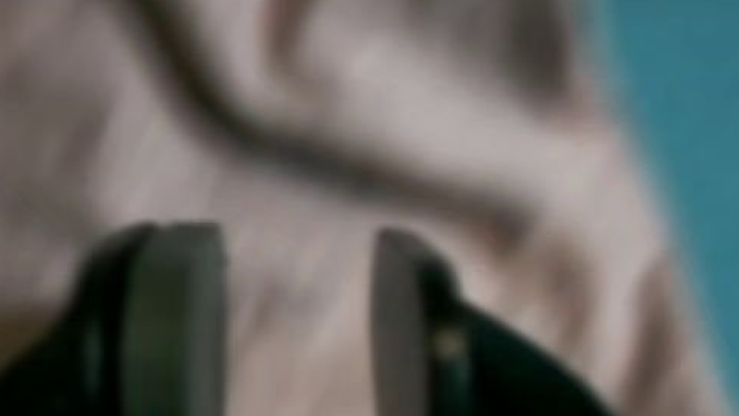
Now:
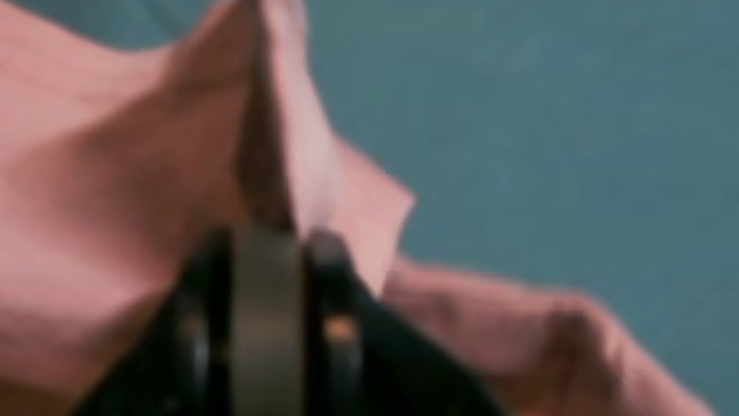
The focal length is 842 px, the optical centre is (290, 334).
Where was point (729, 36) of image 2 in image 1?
out of view
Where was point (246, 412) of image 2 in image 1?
on the gripper
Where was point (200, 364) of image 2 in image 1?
on the gripper
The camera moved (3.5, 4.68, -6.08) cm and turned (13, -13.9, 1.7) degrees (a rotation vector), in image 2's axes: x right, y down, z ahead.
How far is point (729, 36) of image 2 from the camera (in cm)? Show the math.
In image 1: out of view, so can't triangulate
Depth ≈ 19.6 cm
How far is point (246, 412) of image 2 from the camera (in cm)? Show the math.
In image 1: it moves with the camera, so can't triangulate
Depth ≈ 9.2 cm
